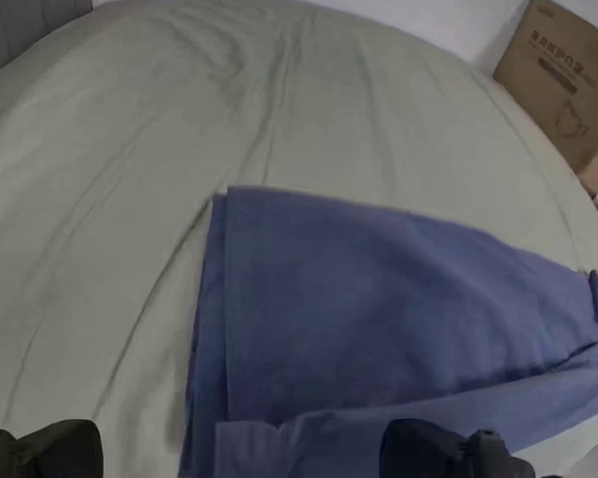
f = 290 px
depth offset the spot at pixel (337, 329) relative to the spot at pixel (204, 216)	-1 inch
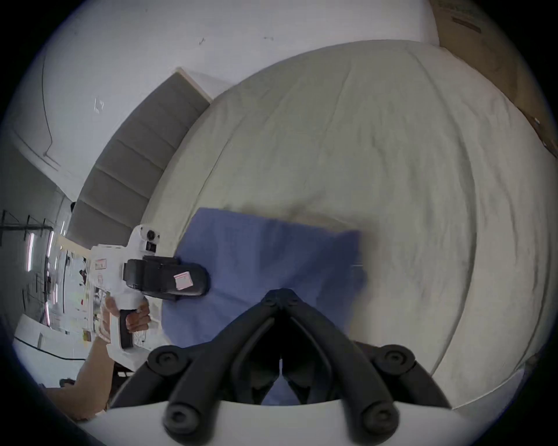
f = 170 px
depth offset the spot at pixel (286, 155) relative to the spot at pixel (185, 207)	-4 inches
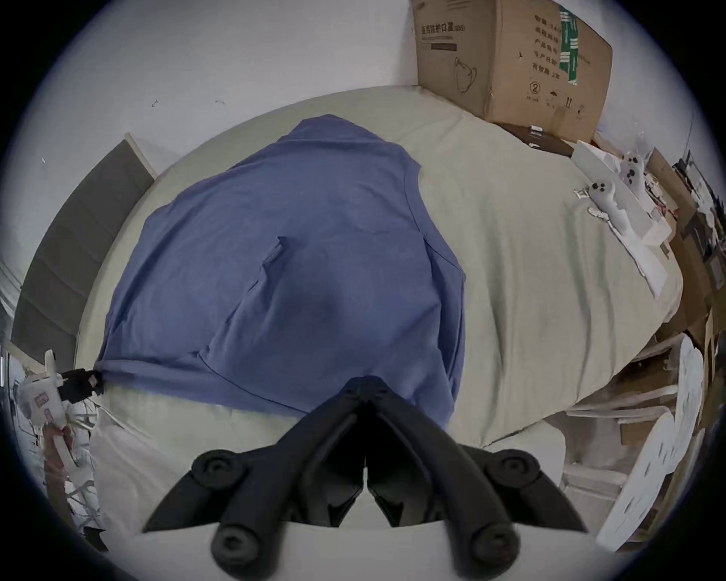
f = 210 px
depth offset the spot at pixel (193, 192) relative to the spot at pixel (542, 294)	9 inches
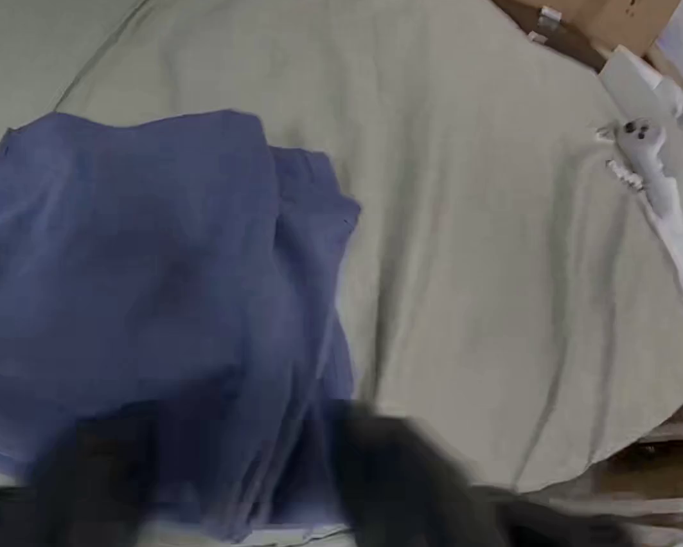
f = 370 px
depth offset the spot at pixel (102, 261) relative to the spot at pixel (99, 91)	-1 inch
